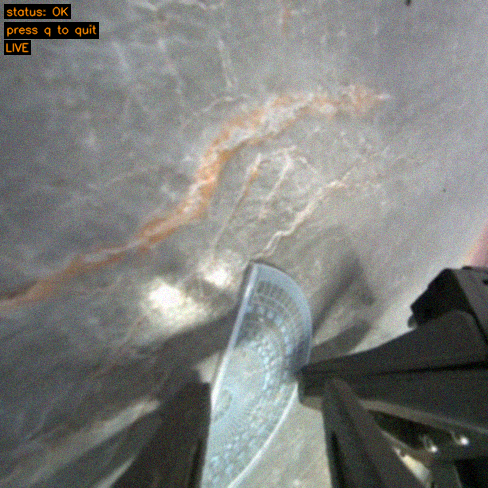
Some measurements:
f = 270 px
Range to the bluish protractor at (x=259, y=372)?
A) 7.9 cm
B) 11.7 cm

B) 11.7 cm

